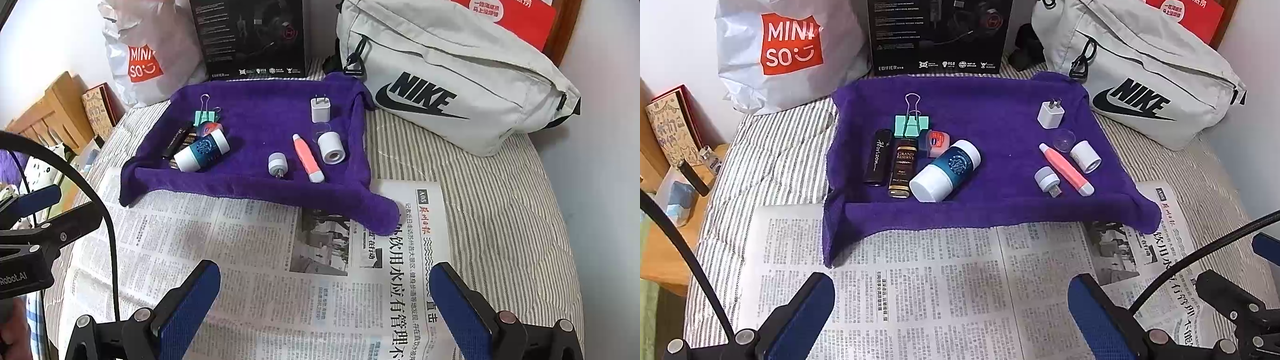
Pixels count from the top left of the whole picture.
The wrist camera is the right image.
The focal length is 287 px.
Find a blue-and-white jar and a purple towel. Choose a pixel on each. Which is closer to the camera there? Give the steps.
Blue-and-white jar: at (945, 171), depth ~ 27.8 cm
Purple towel: at (994, 113), depth ~ 38.4 cm
Depths: 27.8 < 38.4
Closer to the camera: blue-and-white jar
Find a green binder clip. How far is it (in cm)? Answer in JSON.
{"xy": [912, 122], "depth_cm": 34.1}
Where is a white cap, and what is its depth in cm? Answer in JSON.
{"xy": [1085, 156], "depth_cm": 31.9}
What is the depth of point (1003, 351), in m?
0.219
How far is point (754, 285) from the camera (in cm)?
23.0
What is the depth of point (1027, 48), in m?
0.462
